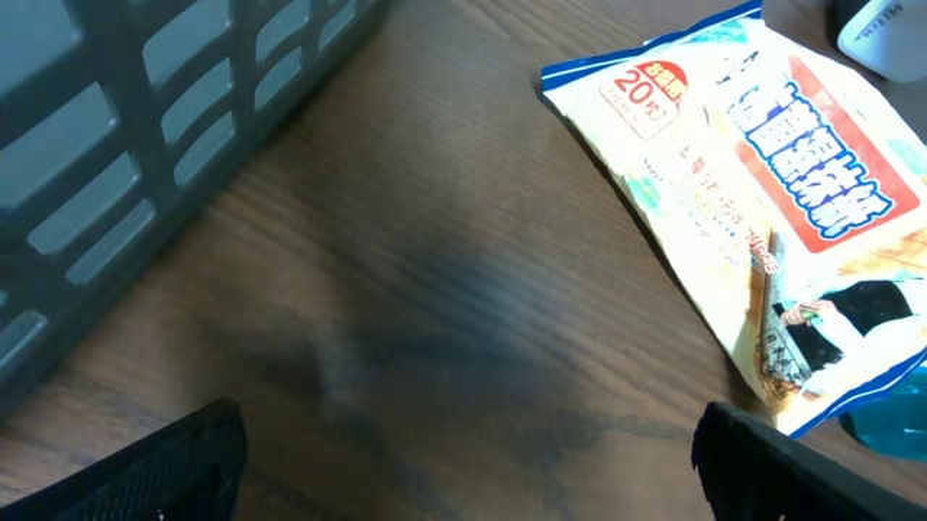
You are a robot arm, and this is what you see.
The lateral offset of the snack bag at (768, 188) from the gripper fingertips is 14.8 cm to the right.
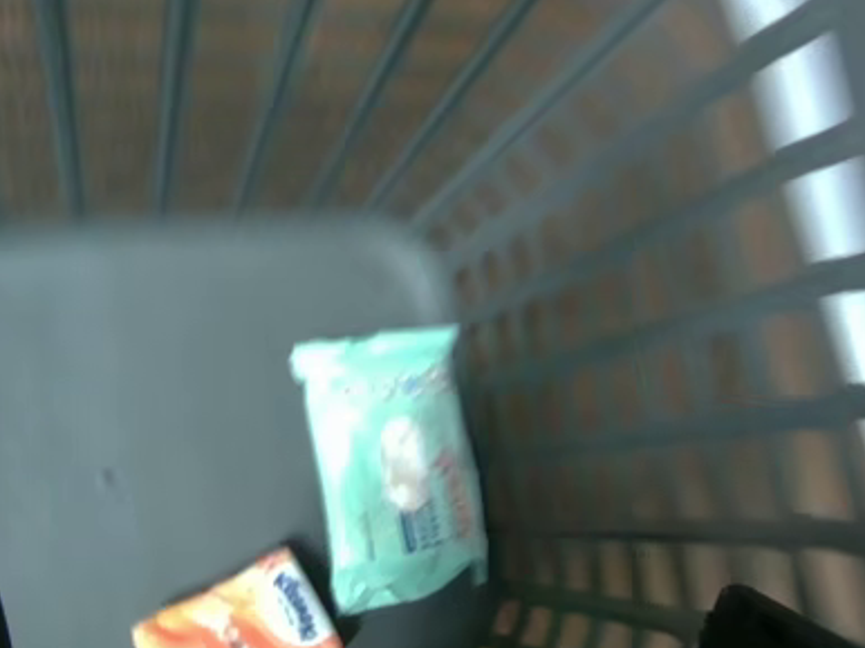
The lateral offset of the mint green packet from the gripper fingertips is 2.0 cm to the right.
